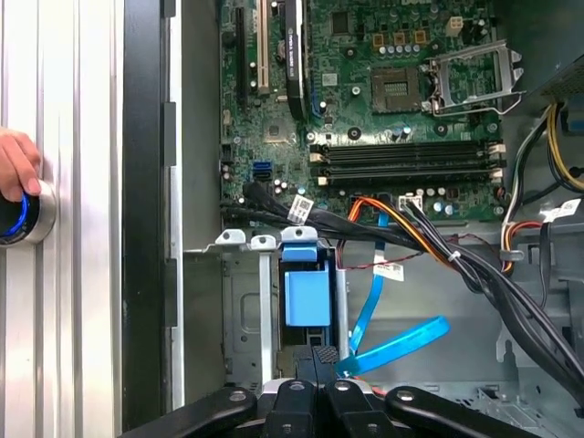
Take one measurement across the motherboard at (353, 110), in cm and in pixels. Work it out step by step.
Real size ≈ 23.6 cm
Opposite edges: (222, 110), (500, 110)
Apparent size = 500 - 222 = 278 px
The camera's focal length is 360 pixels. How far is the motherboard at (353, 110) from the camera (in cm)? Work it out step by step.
Depth = focal length * real size / apparent size = 360 * 23.6 / 278 = 30.6 cm
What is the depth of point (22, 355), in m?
0.351
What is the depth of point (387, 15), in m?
0.325
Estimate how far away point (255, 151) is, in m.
0.325
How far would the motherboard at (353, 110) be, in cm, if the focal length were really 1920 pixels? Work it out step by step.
Depth = focal length * real size / apparent size = 1920 * 23.6 / 278 = 163.0 cm
